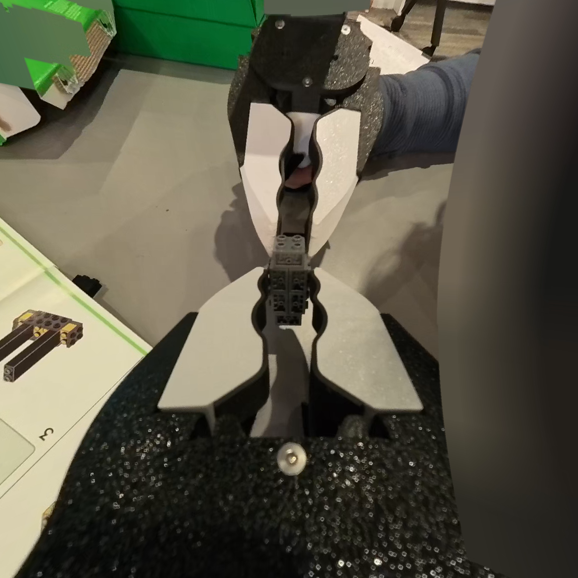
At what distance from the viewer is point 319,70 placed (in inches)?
5.82

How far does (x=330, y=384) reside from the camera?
69 mm

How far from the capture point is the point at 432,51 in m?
2.021

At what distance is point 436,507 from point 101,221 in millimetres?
276

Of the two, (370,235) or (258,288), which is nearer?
(258,288)

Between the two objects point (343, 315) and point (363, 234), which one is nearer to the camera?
point (343, 315)

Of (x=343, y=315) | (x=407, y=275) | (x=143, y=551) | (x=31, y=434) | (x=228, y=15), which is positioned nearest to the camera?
(x=143, y=551)

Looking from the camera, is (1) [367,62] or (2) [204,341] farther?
(1) [367,62]

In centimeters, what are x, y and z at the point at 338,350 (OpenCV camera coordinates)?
(1.6, 2.0, 7.9)

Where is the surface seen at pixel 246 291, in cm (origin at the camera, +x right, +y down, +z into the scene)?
(-1.9, 0.1, 10.7)

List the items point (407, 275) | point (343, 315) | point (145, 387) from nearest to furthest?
1. point (145, 387)
2. point (343, 315)
3. point (407, 275)

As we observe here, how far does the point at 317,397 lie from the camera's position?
0.075m

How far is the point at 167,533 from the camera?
4.1 cm

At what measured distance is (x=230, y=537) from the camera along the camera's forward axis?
0.040 metres

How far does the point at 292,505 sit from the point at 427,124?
1.074 ft

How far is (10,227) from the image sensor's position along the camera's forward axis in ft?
0.660

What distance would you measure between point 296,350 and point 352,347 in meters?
0.100

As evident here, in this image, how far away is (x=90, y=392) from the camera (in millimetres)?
149

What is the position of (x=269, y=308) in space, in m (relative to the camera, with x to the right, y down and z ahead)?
(-0.015, 0.015, 0.188)

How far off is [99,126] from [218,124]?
5.20 inches

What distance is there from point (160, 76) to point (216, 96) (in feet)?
0.299

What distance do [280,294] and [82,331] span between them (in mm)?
133

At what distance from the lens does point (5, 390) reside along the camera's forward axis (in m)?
0.139
